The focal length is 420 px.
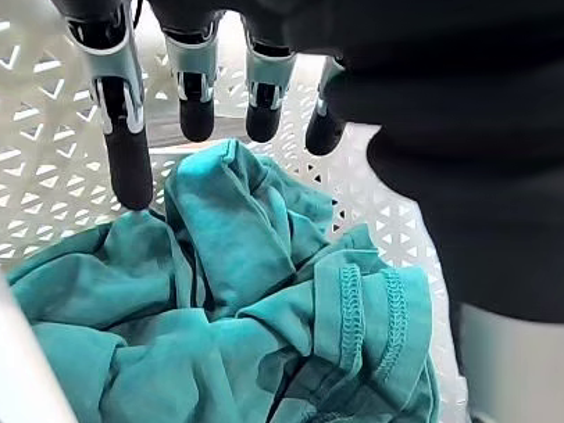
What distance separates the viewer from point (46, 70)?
108 millimetres

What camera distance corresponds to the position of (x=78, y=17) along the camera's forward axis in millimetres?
82

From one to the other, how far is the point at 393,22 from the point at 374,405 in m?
0.182

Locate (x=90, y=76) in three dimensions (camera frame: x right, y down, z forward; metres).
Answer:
(-0.046, -0.033, 0.101)

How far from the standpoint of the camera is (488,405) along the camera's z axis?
0.070 meters

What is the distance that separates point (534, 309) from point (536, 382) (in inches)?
0.59

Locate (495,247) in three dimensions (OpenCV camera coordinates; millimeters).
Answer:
(27, 4, 54)

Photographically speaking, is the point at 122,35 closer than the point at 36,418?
No

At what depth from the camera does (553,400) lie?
2.41 inches

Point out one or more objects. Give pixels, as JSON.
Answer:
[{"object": "teal garment", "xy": [238, 369]}]

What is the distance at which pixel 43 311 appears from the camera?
16.5 cm

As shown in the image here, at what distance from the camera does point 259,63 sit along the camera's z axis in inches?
5.41

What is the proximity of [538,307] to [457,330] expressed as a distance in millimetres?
19

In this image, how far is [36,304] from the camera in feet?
0.538

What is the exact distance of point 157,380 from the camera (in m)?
0.153

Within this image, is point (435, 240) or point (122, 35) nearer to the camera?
point (435, 240)
